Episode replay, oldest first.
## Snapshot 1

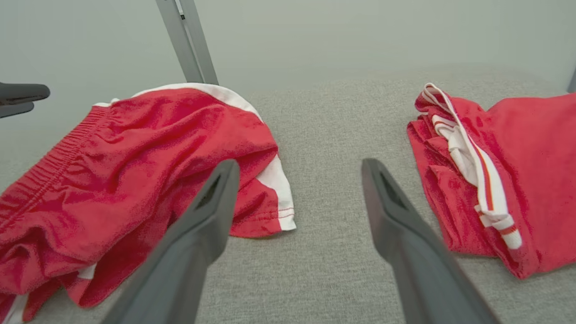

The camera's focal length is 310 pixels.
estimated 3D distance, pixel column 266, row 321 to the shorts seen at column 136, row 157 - 0.14 m.
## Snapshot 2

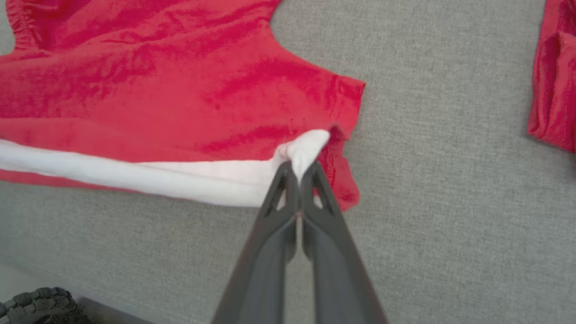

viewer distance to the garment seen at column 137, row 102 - 0.22 m.
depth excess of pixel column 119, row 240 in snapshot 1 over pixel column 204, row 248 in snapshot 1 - 0.13 m.
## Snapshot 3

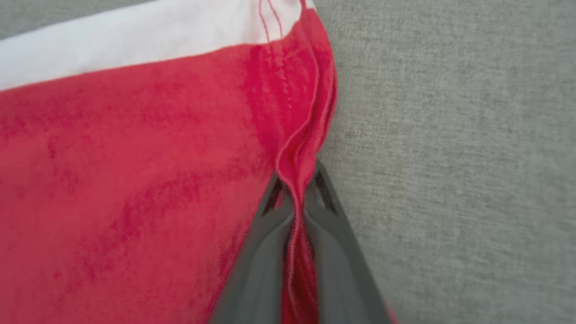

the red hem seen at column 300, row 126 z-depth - 0.10 m.
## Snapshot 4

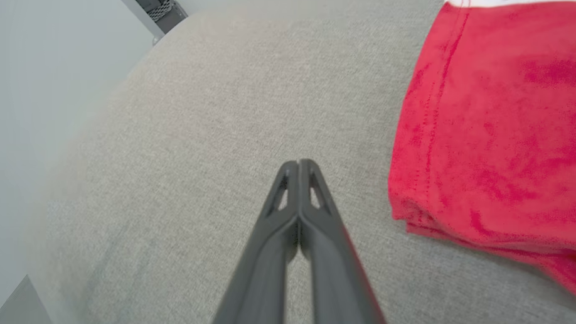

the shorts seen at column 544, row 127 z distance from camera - 0.14 m.
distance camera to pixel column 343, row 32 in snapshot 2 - 0.23 m.
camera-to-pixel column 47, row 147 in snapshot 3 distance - 0.12 m.
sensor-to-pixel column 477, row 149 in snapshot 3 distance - 0.10 m.
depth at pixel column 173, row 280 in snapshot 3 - 0.10 m.
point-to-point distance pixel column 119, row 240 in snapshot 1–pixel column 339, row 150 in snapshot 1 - 0.20 m.
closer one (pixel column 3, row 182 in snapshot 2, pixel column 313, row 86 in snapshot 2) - Pixel column 313, row 86 in snapshot 2.
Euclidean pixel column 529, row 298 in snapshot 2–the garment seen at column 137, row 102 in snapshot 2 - 0.28 m.
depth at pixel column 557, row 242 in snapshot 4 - 0.11 m.
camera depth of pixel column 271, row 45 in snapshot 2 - 0.22 m.
